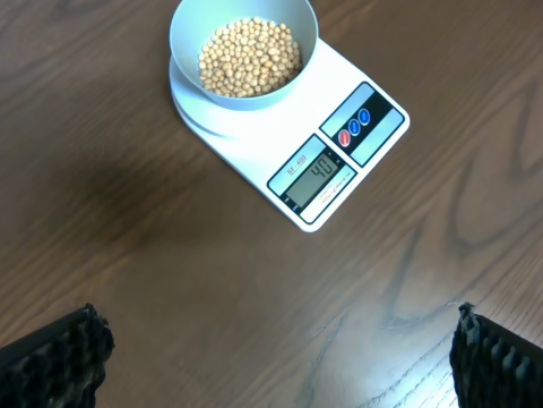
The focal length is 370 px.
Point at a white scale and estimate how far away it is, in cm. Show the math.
Location: (304, 146)
Opposite edges: (228, 162), (331, 47)
Span in pixels = √((331 - 228)² + (162 - 47)²) = 154 px
Physical span ≈ 15.3 cm
Distance = focal length · physical span / span in pixels = 370 · 15.3 / 154 = 36.8 cm
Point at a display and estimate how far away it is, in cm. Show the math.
Location: (321, 169)
Opposite edges: (293, 200), (331, 160)
Span in pixels = √((331 - 293)² + (200 - 160)²) = 55 px
Physical span ≈ 5.2 cm
Distance = focal length · physical span / span in pixels = 370 · 5.2 / 55 = 35.0 cm
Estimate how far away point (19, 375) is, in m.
0.07
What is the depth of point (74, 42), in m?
0.39
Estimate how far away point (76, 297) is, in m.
0.33
